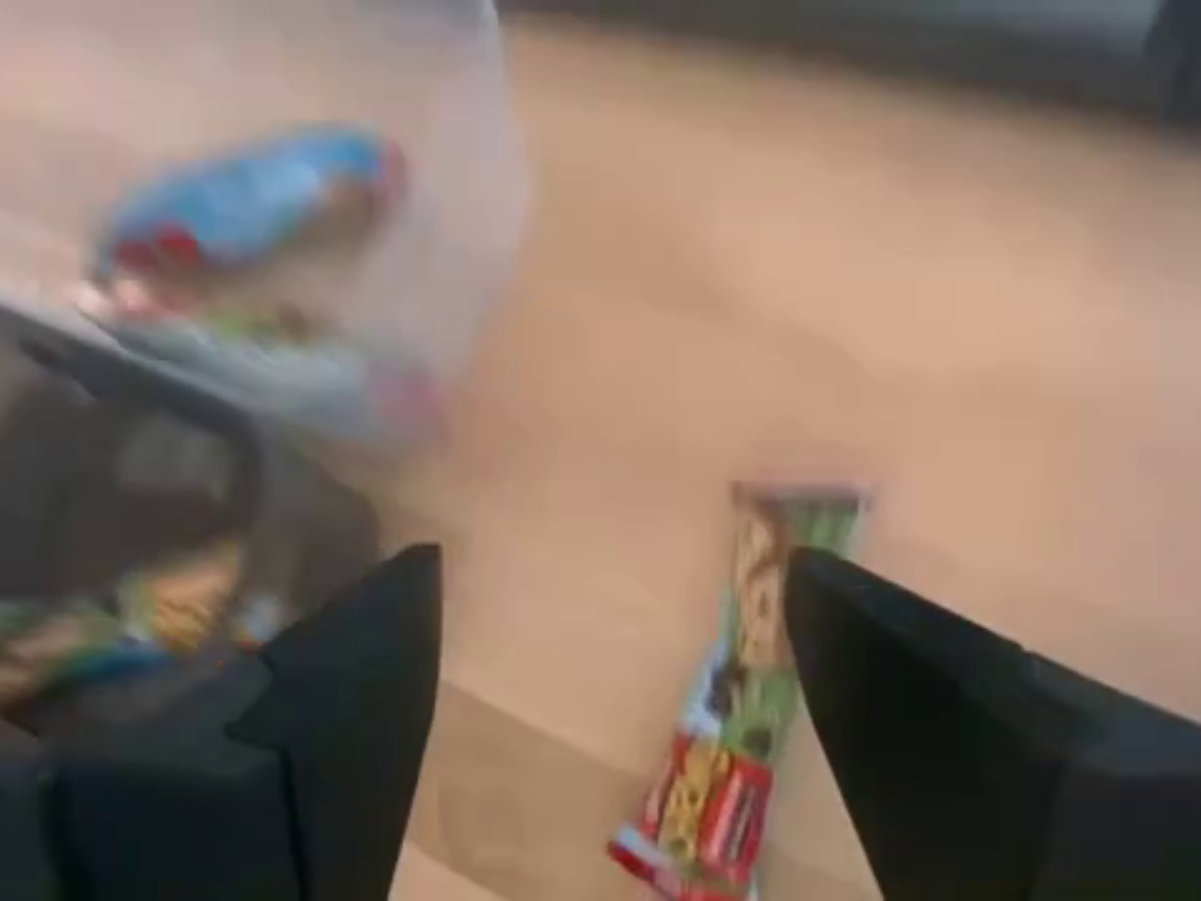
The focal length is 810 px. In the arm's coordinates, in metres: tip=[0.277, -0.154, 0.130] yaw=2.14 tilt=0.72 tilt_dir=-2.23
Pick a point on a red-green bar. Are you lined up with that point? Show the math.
Red-green bar: at (721, 727)
Going straight down, the gripper lands at: (722, 651)
Gap right in the picture ≈ -0.001 m
Gap up in the picture ≈ -0.021 m
Picture right, in the arm's axes = (cos(yaw), sin(yaw)) = (cos(2.14), sin(2.14)) = (-0.539, 0.842)
Picture up, in the arm's axes = (-sin(yaw), cos(yaw)) = (-0.842, -0.539)
Move = gap right × picture right + gap up × picture up = -0.001 × (-0.539, 0.842) + (-0.021) × (-0.842, -0.539) = (0.018, 0.010) m
Target = tip + move = (0.277, -0.154) + (0.018, 0.010) = (0.295, -0.144) m
Length of the move = √(0.018² + 0.010²) = 0.021 m
Lined up (within 0.02 m)? 0.021 ≥ 0.02, so no
